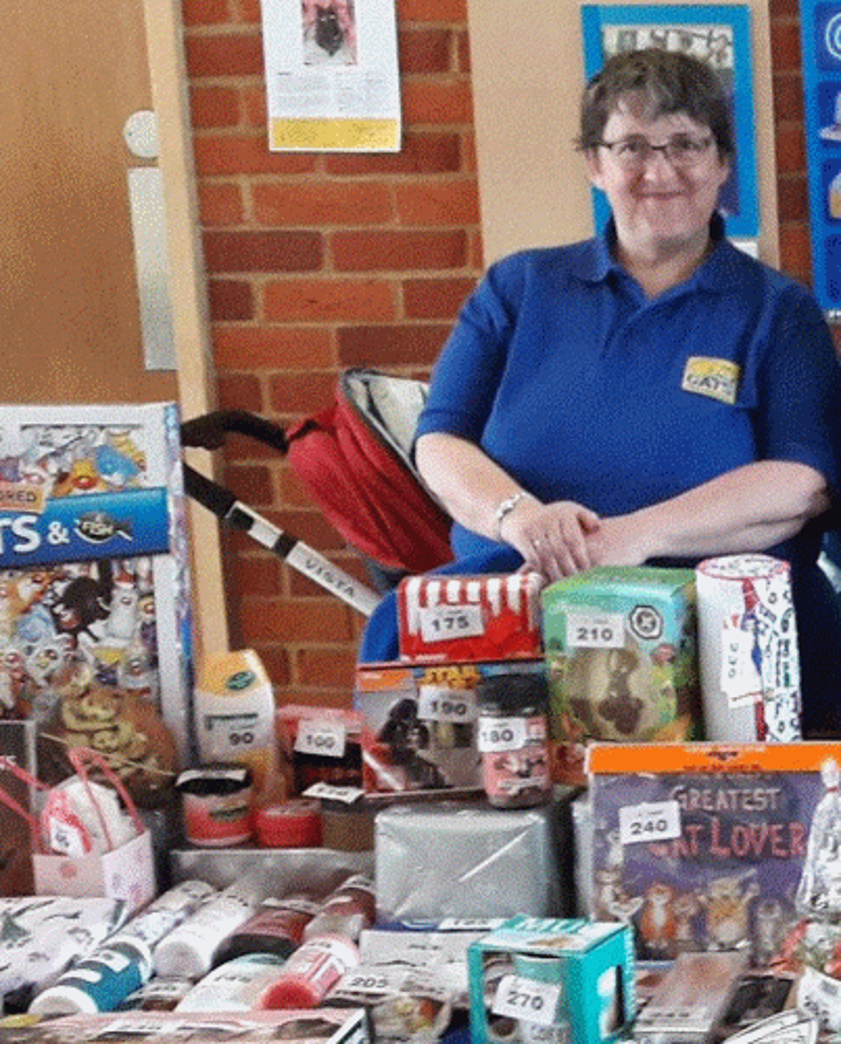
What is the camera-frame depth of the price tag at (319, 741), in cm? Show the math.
Edges: (295, 738), (346, 738)
Real span across the view ≈ 5.1 cm
Span in the image = 346 - 295 = 51 px
Focal length ≈ 2780 px
Depth = focal length · real span / span in the image = 2780 · 5.1 / 51 = 278.0 cm
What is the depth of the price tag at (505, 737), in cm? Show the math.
Edges: (477, 734), (526, 734)
Real span across the view ≈ 4.4 cm
Span in the image = 526 - 477 = 49 px
Depth = focal length · real span / span in the image = 2780 · 4.4 / 49 = 249.6 cm
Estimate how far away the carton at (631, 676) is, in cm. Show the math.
Edges: (583, 572), (583, 785)
Real span across the view ≈ 19.2 cm
Span in the image = 785 - 572 = 213 px
Depth = focal length · real span / span in the image = 2780 · 19.2 / 213 = 250.6 cm
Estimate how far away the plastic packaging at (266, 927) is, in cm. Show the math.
Edges: (214, 966), (317, 903)
Real span across the view ≈ 11.0 cm
Span in the image = √((317 - 214)² + (966 - 903)²) = 121 px
Depth = focal length · real span / span in the image = 2780 · 11.0 / 121 = 252.7 cm
